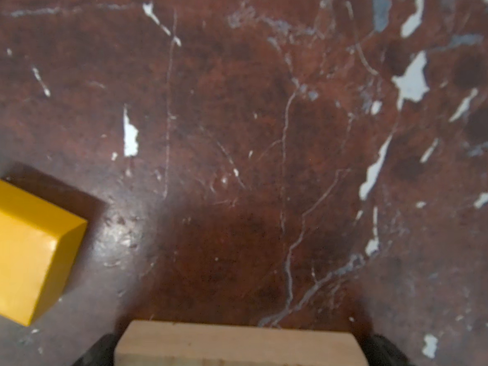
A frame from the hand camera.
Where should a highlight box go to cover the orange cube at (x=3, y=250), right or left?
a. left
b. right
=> a.
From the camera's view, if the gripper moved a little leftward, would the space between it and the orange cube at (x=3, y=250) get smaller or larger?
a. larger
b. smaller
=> b.
